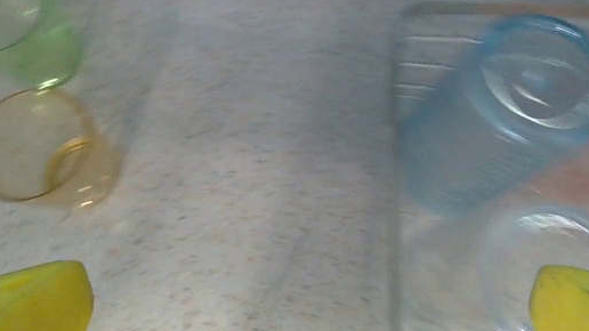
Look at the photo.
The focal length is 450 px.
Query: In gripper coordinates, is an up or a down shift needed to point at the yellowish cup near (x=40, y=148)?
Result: down
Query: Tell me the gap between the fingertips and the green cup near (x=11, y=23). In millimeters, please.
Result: about 365 millimeters
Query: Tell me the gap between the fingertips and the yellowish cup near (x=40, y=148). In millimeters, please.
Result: about 319 millimeters
